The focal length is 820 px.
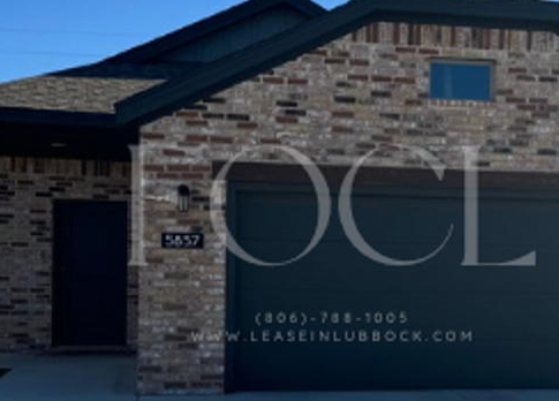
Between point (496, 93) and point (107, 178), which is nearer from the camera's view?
point (496, 93)

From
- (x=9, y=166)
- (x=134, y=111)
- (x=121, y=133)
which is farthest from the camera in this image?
(x=9, y=166)

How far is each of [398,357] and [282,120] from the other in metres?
3.13

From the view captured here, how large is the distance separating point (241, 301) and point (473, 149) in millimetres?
3262

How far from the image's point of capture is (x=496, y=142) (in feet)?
31.7

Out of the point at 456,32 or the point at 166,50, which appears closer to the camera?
the point at 456,32

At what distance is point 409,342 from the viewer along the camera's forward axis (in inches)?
383

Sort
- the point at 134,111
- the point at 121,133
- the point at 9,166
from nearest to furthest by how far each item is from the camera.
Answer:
the point at 134,111
the point at 121,133
the point at 9,166

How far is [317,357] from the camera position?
31.7ft

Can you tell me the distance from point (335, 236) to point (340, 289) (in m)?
0.63

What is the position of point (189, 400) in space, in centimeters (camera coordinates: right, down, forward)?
(-98, 219, 903)

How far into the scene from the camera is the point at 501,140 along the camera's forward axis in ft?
31.7

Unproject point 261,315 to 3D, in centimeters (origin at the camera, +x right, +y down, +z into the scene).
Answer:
(-21, 134, 960)

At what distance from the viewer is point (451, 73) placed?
9.68m

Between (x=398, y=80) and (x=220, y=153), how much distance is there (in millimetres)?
2229

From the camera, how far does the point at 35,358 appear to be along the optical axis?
12646 mm

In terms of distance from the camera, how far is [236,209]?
9.48 m

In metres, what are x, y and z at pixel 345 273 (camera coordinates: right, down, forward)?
(0.78, 0.87, 9.68)

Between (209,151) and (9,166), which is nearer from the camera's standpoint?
(209,151)

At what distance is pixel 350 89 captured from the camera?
31.2ft

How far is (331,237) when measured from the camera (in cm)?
966

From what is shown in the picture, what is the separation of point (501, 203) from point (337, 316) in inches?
96.1

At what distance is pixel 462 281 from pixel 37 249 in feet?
22.7
